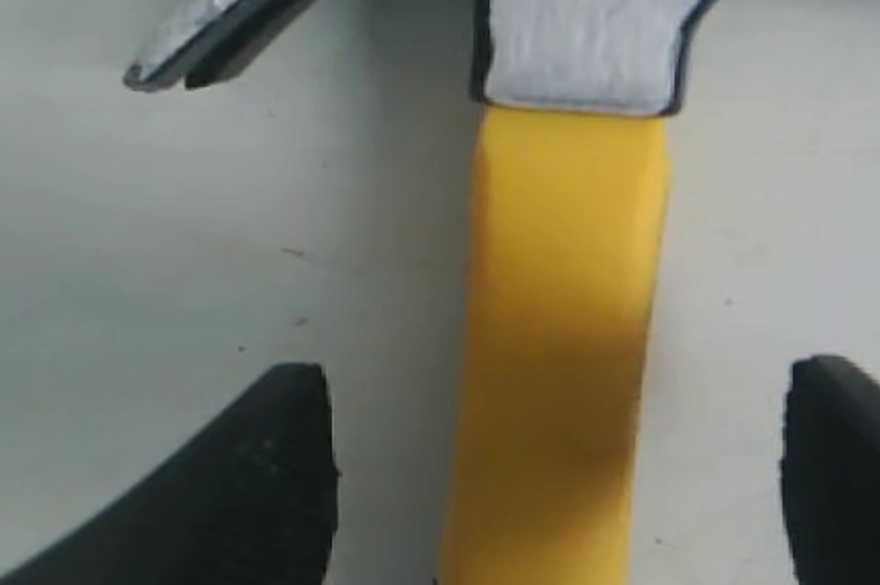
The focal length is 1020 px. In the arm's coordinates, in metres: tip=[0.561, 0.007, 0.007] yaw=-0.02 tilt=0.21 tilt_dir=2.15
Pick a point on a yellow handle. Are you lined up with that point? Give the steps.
Yellow handle: pixel (553, 380)
Spot straight below the gripper: (564, 425)
Gap right in the picture ~ -0.001 m
Gap up in the picture ~ 0.006 m
Picture right, in the arm's axes = (cos(yaw), sin(yaw)) = (cos(-0.02), sin(-0.02)) = (1.000, -0.020)
Picture up, in the arm's axes = (-sin(yaw), cos(yaw)) = (0.020, 1.000)
Move = gap right * picture right + gap up * picture up = -0.001 * (1.000, -0.020) + 0.006 * (0.020, 1.000) = (-0.001, 0.006) m
Goal = tip + move = (0.561, 0.007) + (-0.001, 0.006) = (0.560, 0.013) m
Distance to move = sqrt((-0.001)**2 + 0.006**2) = 0.006 m
Lined up (within 0.02 m)? 0.006 < 0.02, so yes
